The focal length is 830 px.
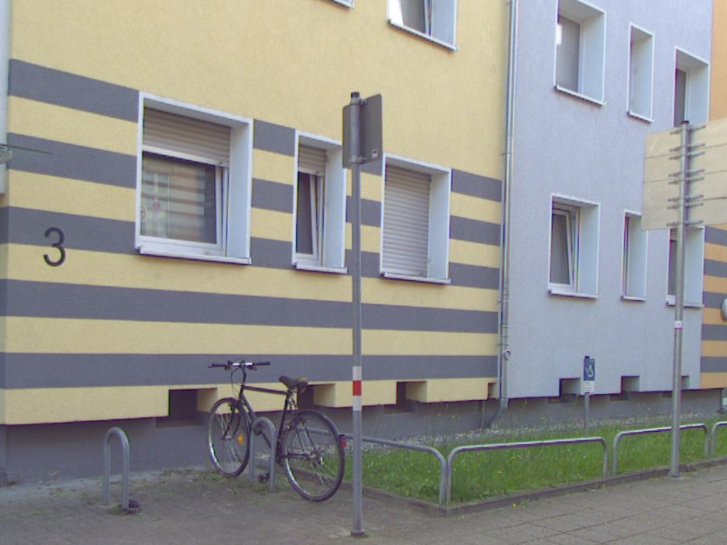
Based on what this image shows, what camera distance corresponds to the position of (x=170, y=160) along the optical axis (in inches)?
319

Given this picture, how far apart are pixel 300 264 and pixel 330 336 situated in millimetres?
877

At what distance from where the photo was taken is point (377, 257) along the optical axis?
31.0 ft

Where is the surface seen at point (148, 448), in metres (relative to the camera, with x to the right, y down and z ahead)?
(-1.95, 1.54, 7.31)

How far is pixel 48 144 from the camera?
258 inches

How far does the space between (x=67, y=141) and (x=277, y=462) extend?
3080 mm

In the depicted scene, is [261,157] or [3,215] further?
[261,157]

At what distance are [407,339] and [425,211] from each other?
1653 mm

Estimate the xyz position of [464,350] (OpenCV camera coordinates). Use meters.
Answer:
(1.23, 0.95, 10.59)

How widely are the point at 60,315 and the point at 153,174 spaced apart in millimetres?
1849

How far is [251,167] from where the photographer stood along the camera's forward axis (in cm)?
815

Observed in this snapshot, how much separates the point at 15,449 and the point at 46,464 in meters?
0.31

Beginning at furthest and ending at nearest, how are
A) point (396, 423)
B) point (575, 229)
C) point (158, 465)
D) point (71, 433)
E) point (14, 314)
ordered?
point (575, 229) → point (396, 423) → point (158, 465) → point (71, 433) → point (14, 314)

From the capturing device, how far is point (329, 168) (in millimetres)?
9292

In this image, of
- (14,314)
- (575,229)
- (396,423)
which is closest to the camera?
(14,314)

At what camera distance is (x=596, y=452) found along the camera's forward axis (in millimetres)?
9087

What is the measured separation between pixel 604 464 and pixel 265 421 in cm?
372

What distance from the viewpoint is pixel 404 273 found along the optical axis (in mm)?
9732

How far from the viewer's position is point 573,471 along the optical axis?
793cm

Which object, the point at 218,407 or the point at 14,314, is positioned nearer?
the point at 14,314

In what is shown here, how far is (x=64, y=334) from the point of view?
260 inches

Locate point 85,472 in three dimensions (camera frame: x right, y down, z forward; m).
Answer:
(-2.39, 1.65, 6.85)

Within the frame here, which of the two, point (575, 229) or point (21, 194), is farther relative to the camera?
point (575, 229)
